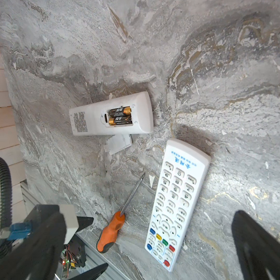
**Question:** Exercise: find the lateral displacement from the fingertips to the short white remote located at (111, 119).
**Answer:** Left by 4.8 cm.

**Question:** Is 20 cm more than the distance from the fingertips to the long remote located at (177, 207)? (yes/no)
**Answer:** Yes.

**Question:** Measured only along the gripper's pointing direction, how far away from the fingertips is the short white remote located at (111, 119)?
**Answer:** ~16.5 cm.

